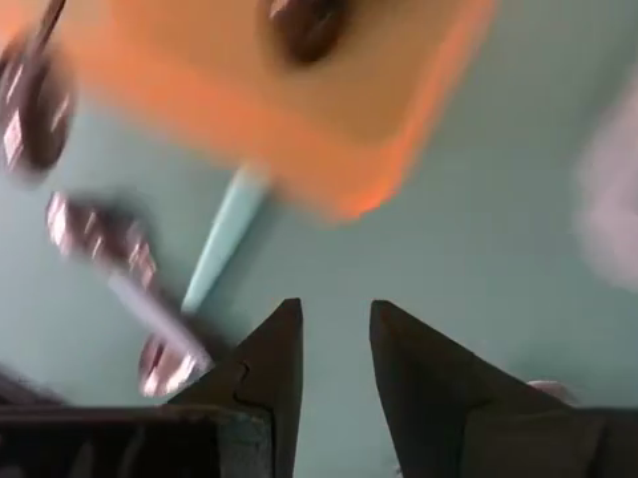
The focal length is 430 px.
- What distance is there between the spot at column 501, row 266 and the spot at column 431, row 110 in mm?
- 93mm
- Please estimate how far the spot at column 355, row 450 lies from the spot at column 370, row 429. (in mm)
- 30mm
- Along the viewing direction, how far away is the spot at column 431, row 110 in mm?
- 211mm
